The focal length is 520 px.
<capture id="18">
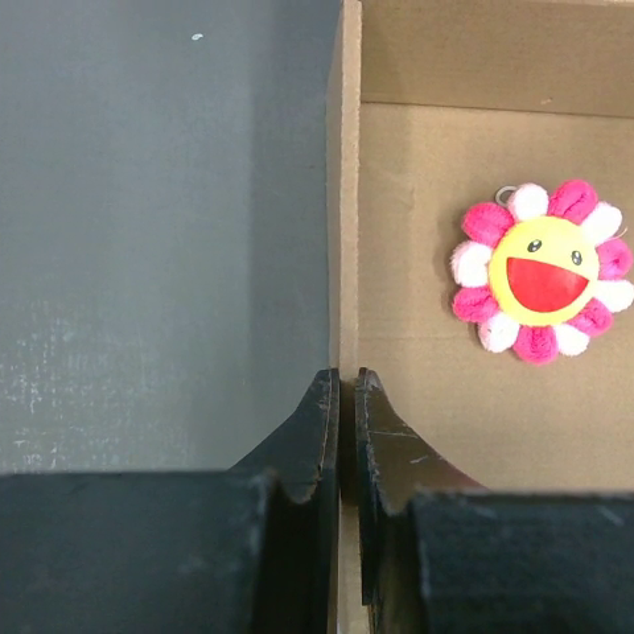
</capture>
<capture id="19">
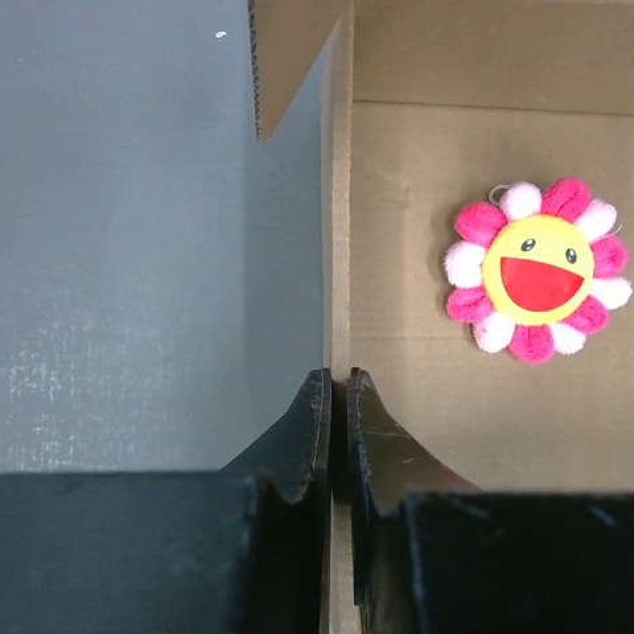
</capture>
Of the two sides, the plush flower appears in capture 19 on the right.
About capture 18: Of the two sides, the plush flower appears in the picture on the right.
